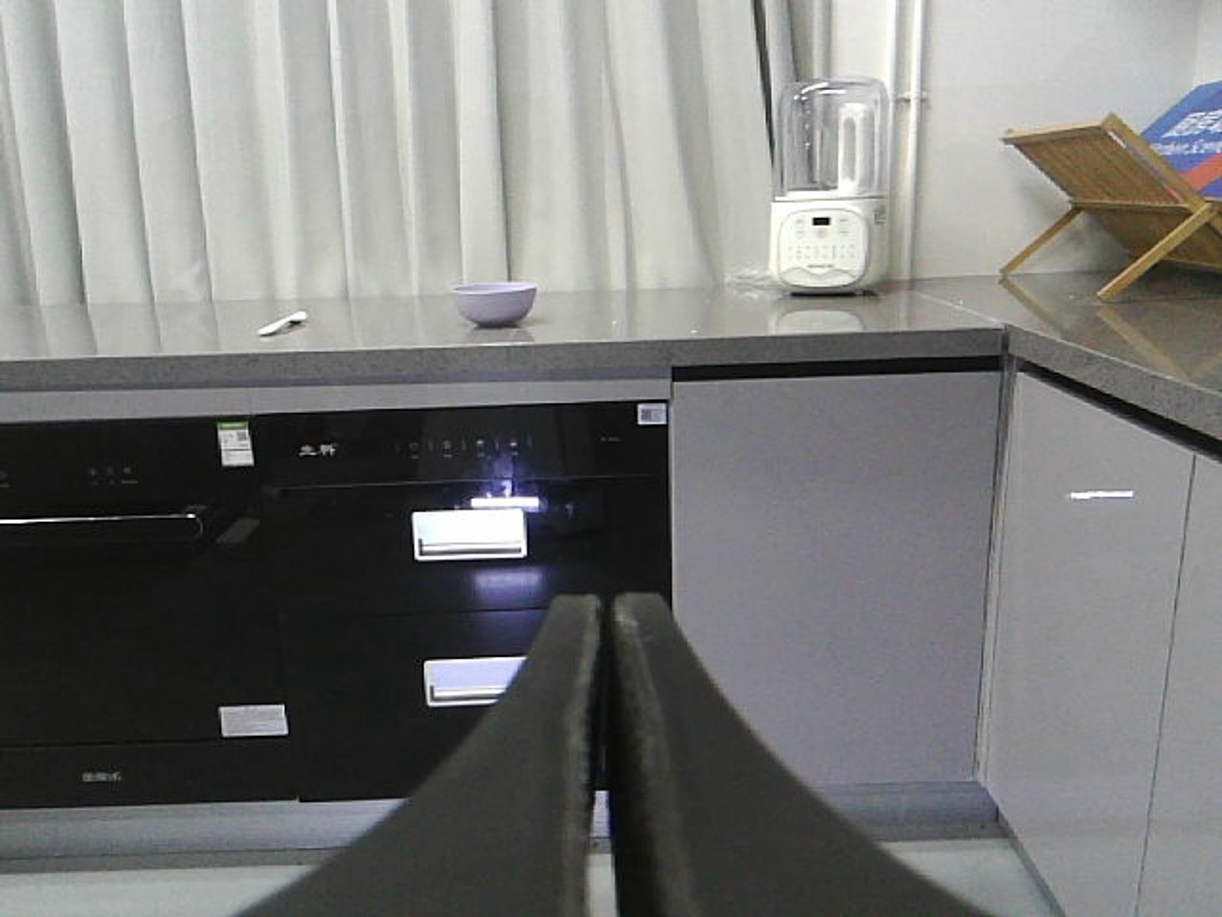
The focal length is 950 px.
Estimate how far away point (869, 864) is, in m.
0.066
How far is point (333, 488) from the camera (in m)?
1.364
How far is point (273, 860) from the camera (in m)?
1.527
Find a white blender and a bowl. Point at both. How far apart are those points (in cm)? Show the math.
White blender: at (833, 138), depth ≈ 166.1 cm
Bowl: at (485, 304), depth ≈ 140.8 cm
Offset in the image plane ≈ 65.4 cm
Depth offset = 166.1 − 140.8 = 25.3 cm
Distance = √(offset in the image plane² + depth offset²) = √(65.4² + 25.3²) = 70.1 cm
